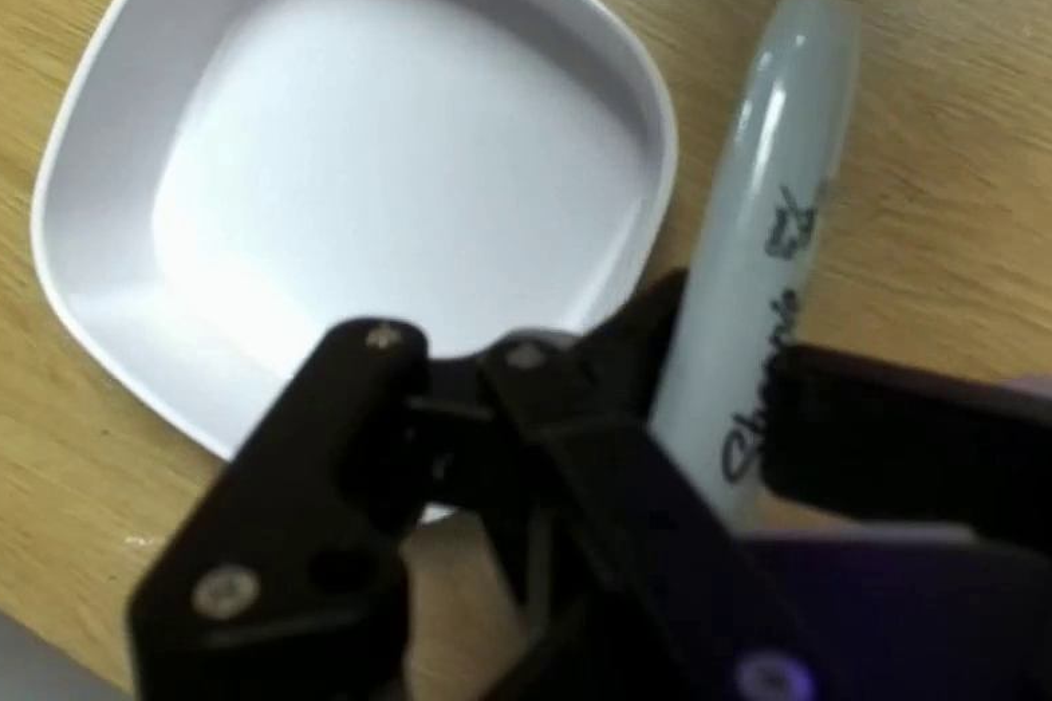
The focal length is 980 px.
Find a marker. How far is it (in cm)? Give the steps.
Pixel: (777, 123)
Edge pixels: (697, 240), (809, 266)
Size in the image = sqrt((809 - 697)^2 + (266 - 240)^2) = 115 px
Actual size ≈ 1.6 cm
Distance from the camera = focal length * actual size / size in the image = 980 * 1.6 / 115 = 13.6 cm
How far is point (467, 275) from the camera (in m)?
0.34
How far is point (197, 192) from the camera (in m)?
0.35
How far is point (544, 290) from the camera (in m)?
0.33
